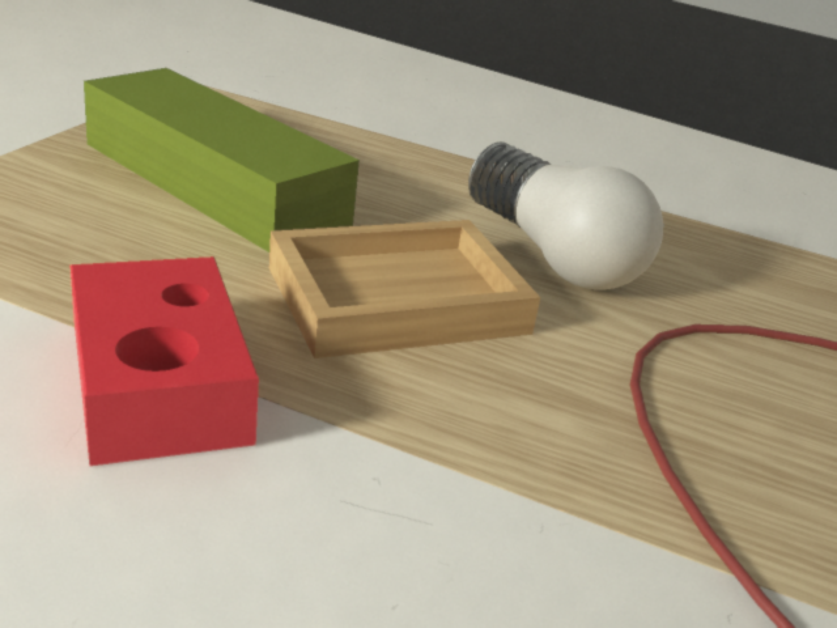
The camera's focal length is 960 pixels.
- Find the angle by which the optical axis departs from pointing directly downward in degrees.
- 59°
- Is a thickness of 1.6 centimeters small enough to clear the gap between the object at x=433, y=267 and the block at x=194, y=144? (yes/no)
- No
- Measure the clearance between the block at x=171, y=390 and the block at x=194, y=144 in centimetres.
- 4.6 centimeters
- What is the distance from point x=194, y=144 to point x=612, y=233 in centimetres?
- 15.1 centimeters
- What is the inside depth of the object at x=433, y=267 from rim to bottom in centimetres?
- 0.9 centimeters
